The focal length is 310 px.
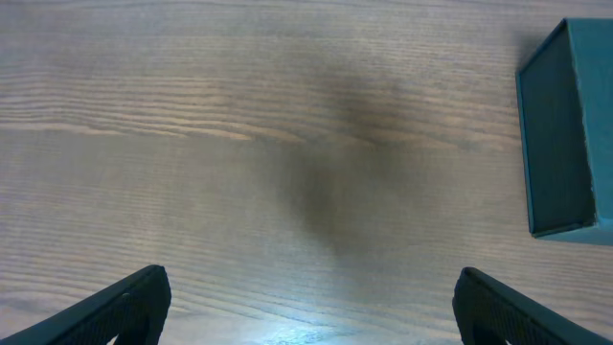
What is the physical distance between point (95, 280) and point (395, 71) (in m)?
0.39

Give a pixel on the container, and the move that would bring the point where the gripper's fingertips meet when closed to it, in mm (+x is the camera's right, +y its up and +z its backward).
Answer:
[565,134], offset (213, 66, -160)

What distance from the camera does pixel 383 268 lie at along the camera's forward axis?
11.52 inches

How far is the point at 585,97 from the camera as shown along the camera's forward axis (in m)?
0.24

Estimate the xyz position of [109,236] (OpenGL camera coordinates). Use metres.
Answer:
(-0.210, -0.066, -0.325)

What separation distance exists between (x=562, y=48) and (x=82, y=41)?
550 millimetres

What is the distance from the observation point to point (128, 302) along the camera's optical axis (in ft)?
0.25

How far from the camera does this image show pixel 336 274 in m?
0.29

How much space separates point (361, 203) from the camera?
314mm

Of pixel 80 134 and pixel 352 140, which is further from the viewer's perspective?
pixel 80 134

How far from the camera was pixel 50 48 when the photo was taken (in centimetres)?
41.6

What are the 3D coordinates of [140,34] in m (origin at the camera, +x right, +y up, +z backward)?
(-0.225, 0.184, -0.410)

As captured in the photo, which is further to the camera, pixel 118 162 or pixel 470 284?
pixel 118 162

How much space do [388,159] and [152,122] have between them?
0.27 metres

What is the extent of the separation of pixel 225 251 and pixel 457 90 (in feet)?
0.99

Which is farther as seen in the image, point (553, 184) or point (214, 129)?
point (214, 129)

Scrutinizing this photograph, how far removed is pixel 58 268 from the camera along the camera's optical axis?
0.32 metres

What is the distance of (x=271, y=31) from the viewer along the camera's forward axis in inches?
15.50
